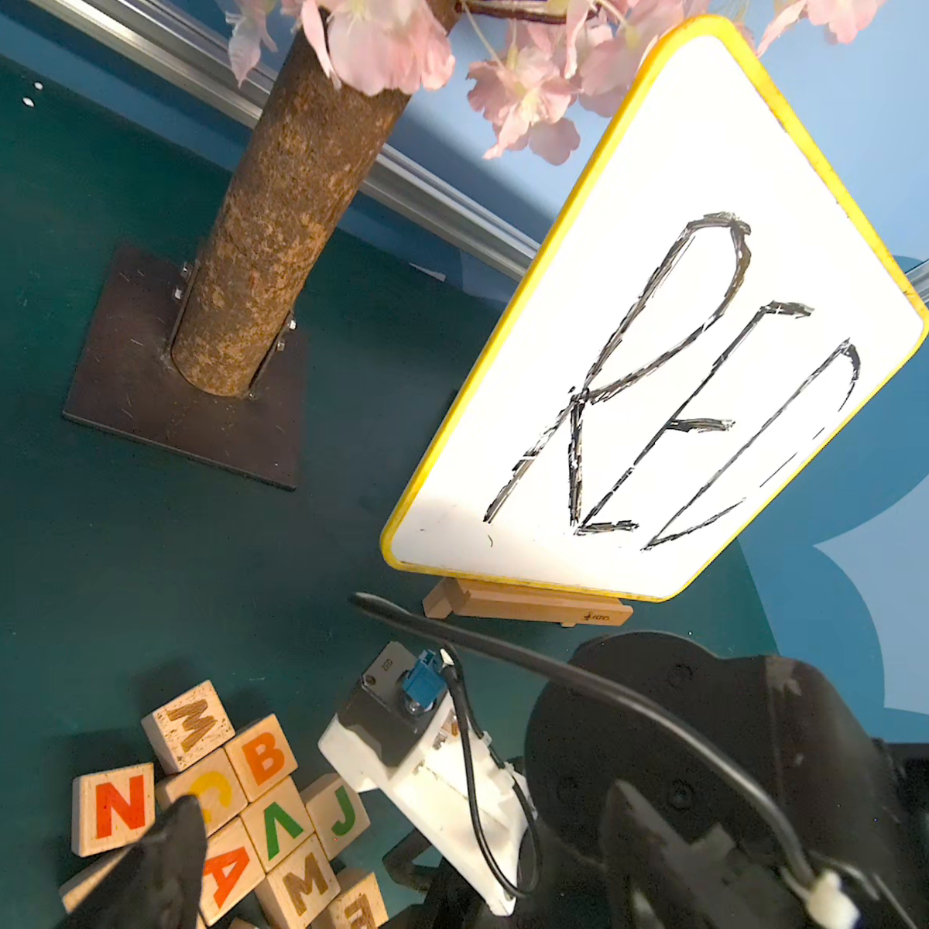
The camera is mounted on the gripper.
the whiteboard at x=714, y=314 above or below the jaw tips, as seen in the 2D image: above
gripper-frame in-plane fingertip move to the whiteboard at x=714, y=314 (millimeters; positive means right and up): (+174, +46)
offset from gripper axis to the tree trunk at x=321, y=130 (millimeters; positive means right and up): (-34, +121)
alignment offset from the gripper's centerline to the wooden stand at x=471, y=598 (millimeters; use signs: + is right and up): (+46, -118)
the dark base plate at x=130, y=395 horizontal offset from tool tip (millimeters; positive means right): -165
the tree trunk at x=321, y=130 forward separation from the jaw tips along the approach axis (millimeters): 200
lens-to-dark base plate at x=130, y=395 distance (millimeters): 317
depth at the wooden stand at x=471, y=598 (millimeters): 342
